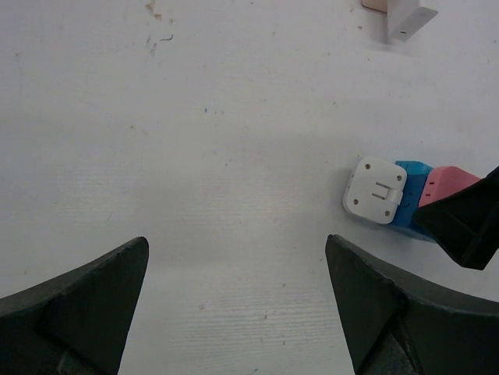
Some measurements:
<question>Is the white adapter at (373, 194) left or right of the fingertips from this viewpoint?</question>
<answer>right</answer>
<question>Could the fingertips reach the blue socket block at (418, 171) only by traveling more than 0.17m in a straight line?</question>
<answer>yep</answer>
